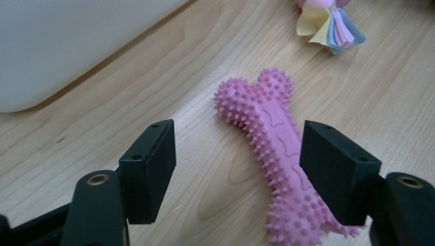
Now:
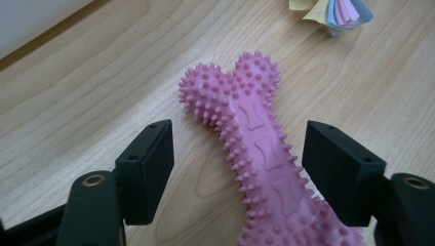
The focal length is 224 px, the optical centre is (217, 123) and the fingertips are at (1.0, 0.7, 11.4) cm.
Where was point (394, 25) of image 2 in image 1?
[386, 44]
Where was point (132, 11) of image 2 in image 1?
[170, 40]
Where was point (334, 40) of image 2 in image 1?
[336, 58]
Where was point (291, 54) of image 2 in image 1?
[301, 70]
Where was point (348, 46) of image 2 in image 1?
[347, 63]
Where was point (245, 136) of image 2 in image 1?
[269, 131]
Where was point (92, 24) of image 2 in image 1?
[140, 50]
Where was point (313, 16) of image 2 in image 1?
[317, 40]
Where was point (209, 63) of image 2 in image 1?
[238, 76]
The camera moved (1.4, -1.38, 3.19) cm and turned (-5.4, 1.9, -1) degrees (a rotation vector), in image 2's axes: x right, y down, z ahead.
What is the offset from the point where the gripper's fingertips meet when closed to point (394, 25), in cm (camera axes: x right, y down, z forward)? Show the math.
Same point in image 1: (386, 44)
Lens distortion: small, but there's too little parallax to triangulate reliably
Depth by eye ≈ 17.6 cm
Right of the camera ≈ 14.1 cm
Down from the camera ≈ -7.8 cm
From the fingertips = (right, down, depth) - fingertips = (14.1, -7.8, 17.6) - (1.0, 0.7, 11.4) = (13.1, -8.5, 6.2) cm
Between the fingers? no
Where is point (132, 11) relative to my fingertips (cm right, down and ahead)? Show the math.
Same point in image 1: (170, 40)
Lens distortion: small
Corrected for the turn = (170, 40) rotated by (5.4, -1.9, 1) degrees = (162, 13)
Shift in x = 162 - 132 = 30 px
Pixels from centre = 162 - 217 = -55 px
Depth = (focal length · move right - pixels from centre · move ahead) / shift = (224 · 1.4 - (-55) · 3.19) / 30 = (313.6 - (-175.45)) / 30 = 489.05 / 30 = 16.3 cm
Right of the camera = (x - centre x) · depth / focal length = (132 - 217) · 16.3 / 224 = -6.2 cm
Down from the camera = (y - centre y) · depth / focal length = (11 - 123) · 16.3 / 224 = -8.2 cm
From the fingertips = (right, down, depth) - fingertips = (-6.2, -8.2, 16.3) - (1.0, 0.7, 11.4) = (-7.2, -8.9, 4.9) cm
Between the fingers? no
